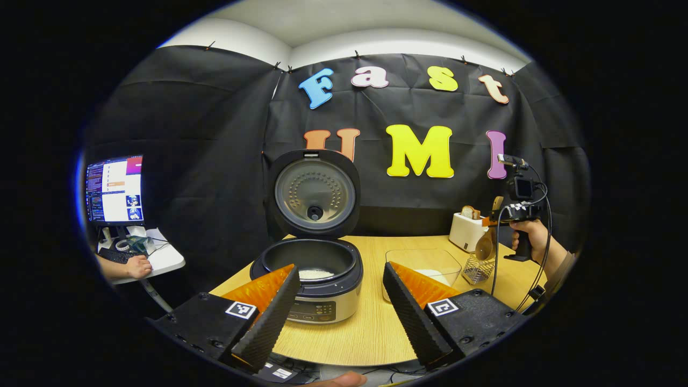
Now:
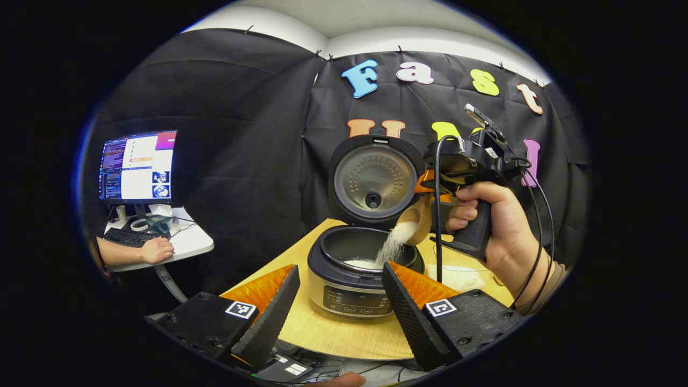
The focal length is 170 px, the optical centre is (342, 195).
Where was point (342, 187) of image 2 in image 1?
[284, 202]
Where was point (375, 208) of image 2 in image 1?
[318, 219]
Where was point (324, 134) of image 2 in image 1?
[282, 149]
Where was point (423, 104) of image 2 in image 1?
[377, 108]
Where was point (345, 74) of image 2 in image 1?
[302, 85]
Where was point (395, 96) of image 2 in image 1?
[350, 103]
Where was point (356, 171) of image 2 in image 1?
[293, 186]
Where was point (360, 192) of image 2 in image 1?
[302, 205]
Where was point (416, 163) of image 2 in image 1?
[349, 173]
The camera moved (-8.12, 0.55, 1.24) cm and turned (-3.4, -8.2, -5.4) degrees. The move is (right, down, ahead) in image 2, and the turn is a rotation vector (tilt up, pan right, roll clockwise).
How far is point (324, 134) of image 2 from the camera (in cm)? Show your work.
In image 1: (282, 149)
Lens distortion: too large to triangulate
Estimated depth ~ 91.0 cm
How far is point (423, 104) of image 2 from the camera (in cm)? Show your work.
In image 1: (377, 108)
Lens distortion: too large to triangulate
Estimated depth ~ 68.4 cm
